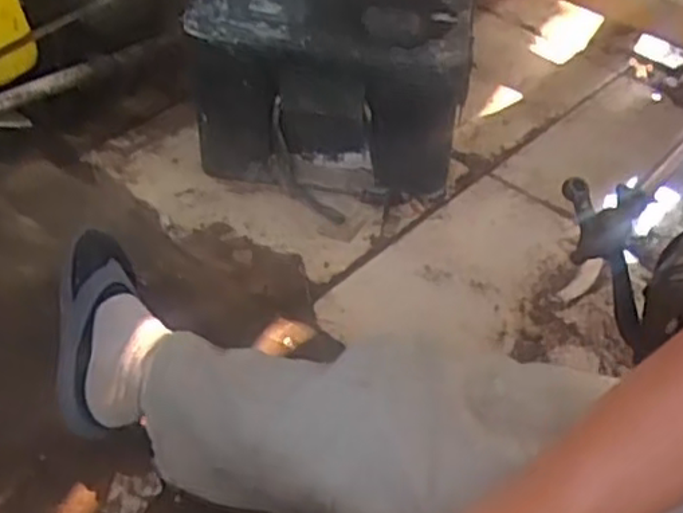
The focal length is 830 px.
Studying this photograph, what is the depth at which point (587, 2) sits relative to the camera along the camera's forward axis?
4.635ft

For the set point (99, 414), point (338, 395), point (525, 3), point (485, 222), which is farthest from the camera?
point (525, 3)

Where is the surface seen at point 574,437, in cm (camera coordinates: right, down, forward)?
(11.3, 8.8, 39.2)

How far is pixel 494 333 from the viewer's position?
1.027 meters

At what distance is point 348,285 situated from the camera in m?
1.068

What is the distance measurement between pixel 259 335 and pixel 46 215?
0.327 m

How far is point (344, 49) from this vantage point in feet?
3.535

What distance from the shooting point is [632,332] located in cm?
97.3

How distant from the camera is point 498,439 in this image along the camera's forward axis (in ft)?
1.695

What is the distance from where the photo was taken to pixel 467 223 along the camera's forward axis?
46.75 inches

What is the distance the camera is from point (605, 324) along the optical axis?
1.048m

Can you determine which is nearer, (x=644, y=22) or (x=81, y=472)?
(x=81, y=472)

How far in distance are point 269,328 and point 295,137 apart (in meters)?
0.299

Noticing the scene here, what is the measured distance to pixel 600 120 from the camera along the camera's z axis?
4.543 ft

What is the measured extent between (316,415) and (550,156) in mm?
763

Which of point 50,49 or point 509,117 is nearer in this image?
point 50,49

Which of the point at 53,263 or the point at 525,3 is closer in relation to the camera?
the point at 53,263

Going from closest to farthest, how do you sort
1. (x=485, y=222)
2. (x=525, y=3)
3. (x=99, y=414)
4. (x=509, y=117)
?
(x=99, y=414) < (x=485, y=222) < (x=509, y=117) < (x=525, y=3)

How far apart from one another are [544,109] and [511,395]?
92.8cm

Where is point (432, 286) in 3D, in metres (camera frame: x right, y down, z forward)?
(0.120, 0.040, 1.084)

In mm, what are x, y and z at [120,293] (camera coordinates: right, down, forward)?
(-232, 40, 888)

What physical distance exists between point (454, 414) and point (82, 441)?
1.604 ft

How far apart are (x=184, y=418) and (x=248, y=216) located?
0.429 metres
